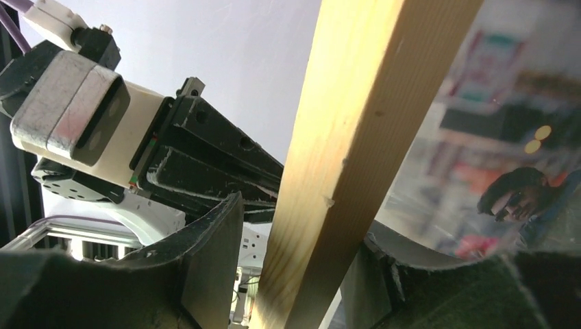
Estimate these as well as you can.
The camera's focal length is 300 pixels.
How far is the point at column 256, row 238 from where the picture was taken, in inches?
20 inches.

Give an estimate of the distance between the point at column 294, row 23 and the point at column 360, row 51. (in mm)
714 millimeters.

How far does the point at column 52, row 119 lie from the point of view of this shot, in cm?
12 centimeters.

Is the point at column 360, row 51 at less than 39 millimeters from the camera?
No.

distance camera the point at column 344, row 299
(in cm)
11 centimeters.

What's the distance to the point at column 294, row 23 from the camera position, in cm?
70 centimeters.

